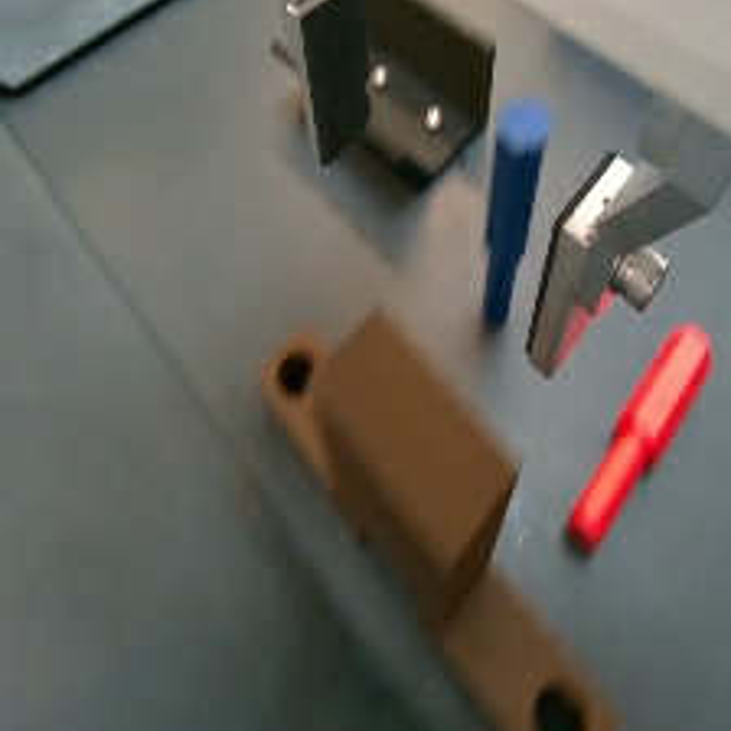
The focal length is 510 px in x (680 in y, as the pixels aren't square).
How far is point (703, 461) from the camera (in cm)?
24.8
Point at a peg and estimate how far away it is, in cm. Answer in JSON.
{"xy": [513, 203], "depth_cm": 21.7}
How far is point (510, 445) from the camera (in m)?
0.25
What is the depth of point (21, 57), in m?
0.37
